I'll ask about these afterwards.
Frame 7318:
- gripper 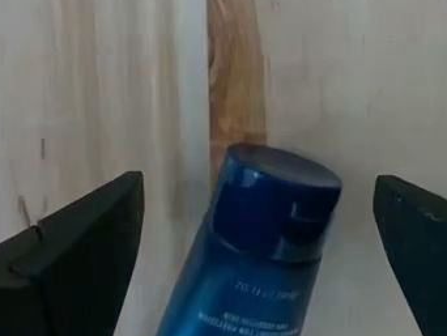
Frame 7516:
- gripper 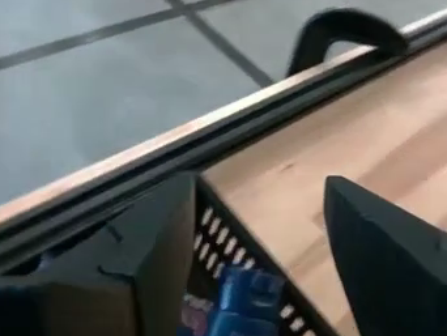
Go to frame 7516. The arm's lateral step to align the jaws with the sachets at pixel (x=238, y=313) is 0.3 centimeters left.
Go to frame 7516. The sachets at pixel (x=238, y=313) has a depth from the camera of 16.8 centimeters.
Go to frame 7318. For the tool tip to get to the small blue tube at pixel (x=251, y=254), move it 0.3 centimeters left, 0.7 centimeters down and 1.3 centimeters back.
